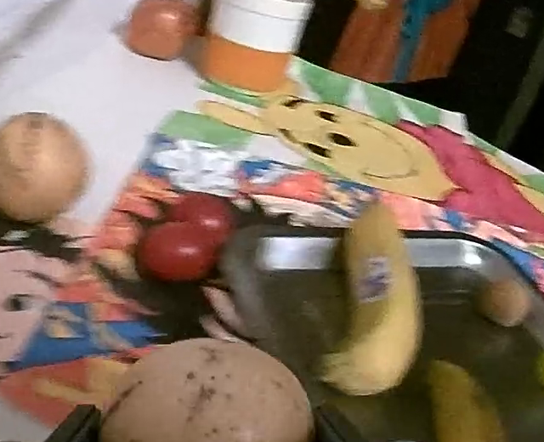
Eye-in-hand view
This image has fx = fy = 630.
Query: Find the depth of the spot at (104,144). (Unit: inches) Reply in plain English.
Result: The distance from the camera to the spot at (104,144) is 15 in.
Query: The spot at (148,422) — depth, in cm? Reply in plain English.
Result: The spot at (148,422) lies at roughly 13 cm from the camera.
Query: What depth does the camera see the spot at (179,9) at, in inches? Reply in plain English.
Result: The z-distance from the camera to the spot at (179,9) is 22 in.
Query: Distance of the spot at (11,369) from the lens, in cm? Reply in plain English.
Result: The spot at (11,369) lies at roughly 21 cm from the camera.
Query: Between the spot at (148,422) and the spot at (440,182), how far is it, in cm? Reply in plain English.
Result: The vector from the spot at (440,182) to the spot at (148,422) has a length of 44 cm.
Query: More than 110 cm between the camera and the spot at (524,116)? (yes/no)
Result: yes
